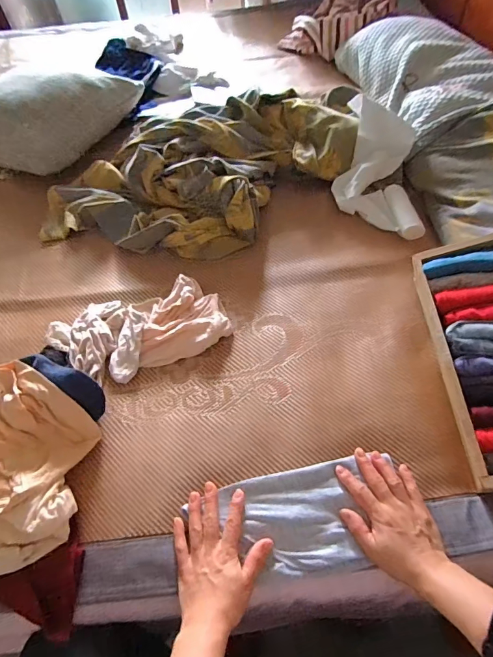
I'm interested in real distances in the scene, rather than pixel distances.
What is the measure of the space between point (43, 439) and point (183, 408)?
20.3 cm

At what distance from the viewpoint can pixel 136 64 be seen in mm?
1240

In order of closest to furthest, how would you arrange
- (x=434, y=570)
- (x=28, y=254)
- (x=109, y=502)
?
(x=434, y=570) → (x=109, y=502) → (x=28, y=254)

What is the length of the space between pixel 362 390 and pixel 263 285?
274 mm

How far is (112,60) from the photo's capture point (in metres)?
1.270

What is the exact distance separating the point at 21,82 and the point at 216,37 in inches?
31.00

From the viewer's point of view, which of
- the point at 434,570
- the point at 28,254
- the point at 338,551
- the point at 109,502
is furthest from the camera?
the point at 28,254

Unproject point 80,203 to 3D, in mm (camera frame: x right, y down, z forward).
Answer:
(-366, -277, 869)

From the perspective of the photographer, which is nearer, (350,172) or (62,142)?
(350,172)

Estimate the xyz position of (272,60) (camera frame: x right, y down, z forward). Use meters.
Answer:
(0.089, -0.900, 1.321)

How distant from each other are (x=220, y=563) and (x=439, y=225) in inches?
28.14

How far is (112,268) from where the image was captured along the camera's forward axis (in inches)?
32.13

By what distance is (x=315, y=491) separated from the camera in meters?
0.538

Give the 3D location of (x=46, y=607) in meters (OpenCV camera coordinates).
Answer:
(-0.248, 0.346, 0.487)

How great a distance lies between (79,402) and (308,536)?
14.79 inches

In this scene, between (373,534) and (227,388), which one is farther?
(227,388)

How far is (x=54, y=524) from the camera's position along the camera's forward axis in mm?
509

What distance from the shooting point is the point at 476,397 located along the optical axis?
548 mm

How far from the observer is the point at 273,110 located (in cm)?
93.3

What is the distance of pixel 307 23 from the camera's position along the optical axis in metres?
1.256

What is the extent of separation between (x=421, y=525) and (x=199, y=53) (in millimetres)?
1525

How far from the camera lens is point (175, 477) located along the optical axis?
22.25 inches
